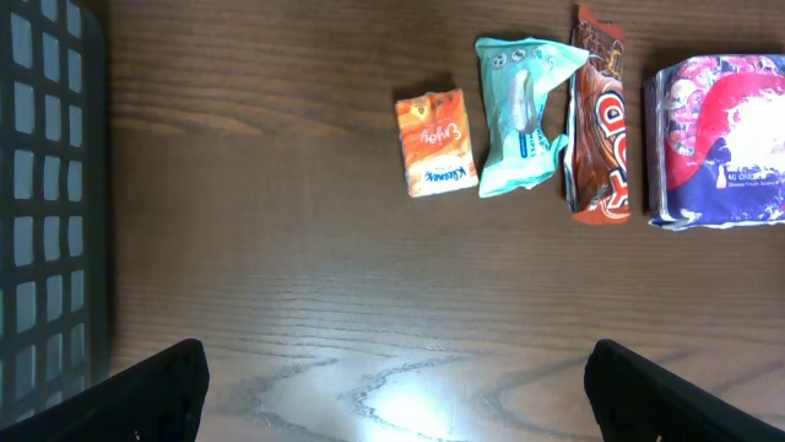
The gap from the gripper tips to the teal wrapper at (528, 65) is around 25.8cm.
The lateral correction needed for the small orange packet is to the right.
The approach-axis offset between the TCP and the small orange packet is 22.9cm.
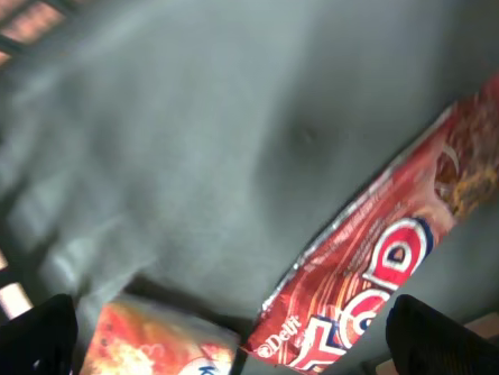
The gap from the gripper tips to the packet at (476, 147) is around 13.3cm.
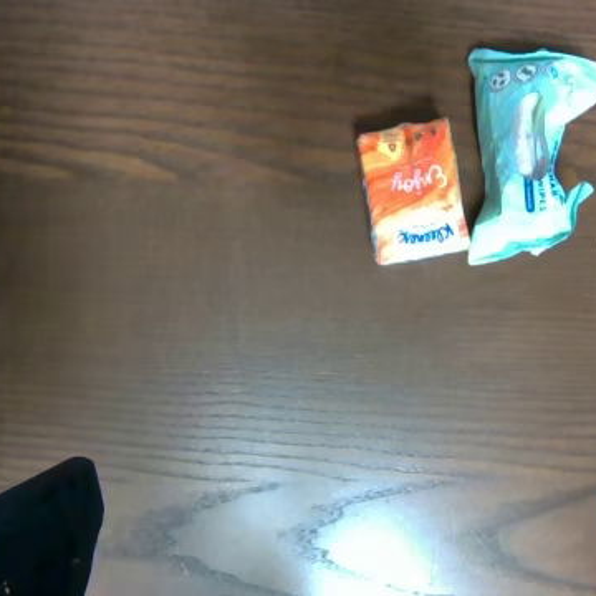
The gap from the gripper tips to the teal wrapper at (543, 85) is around 25.9cm.
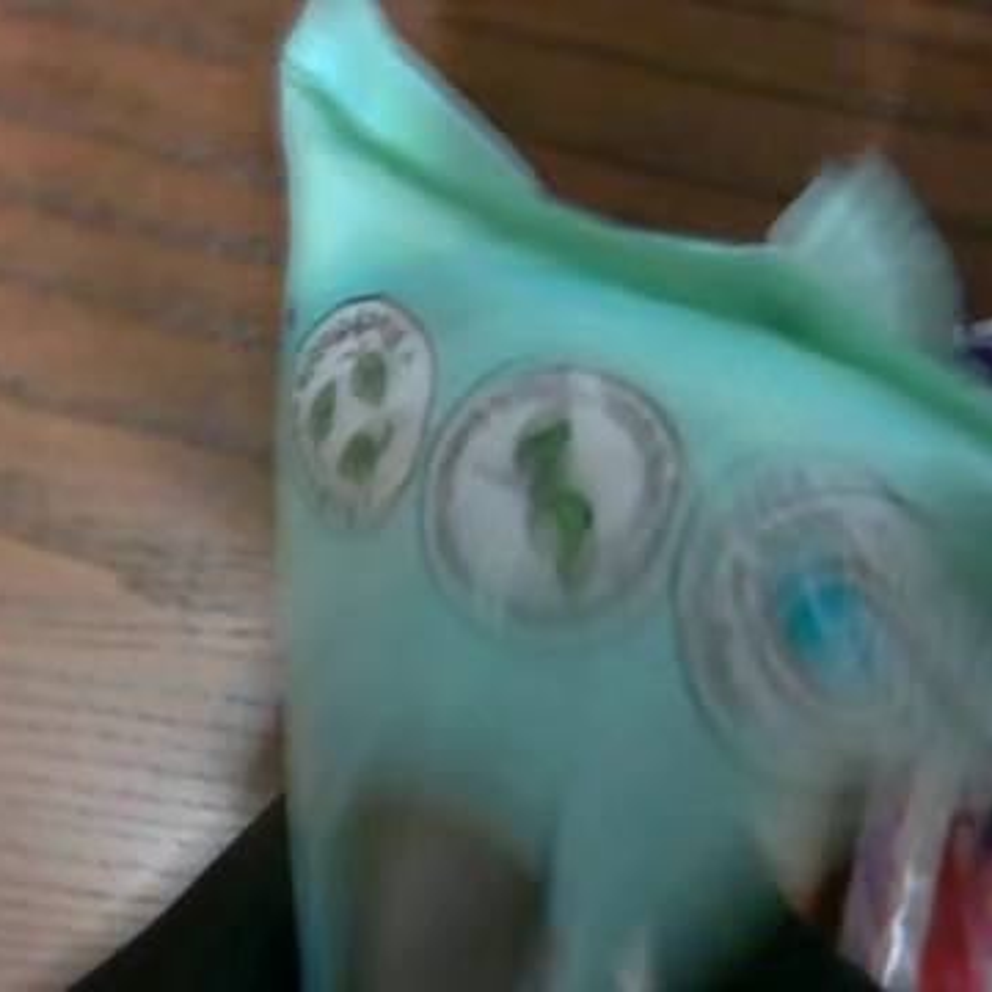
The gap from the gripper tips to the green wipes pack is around 3.8cm.
